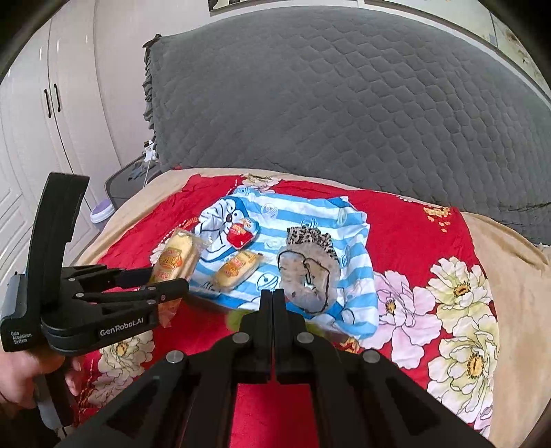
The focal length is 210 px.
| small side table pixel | 127,179 |
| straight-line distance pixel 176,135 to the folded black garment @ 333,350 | folded black garment not found |
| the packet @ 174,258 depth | 7.7 in |
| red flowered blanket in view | true |
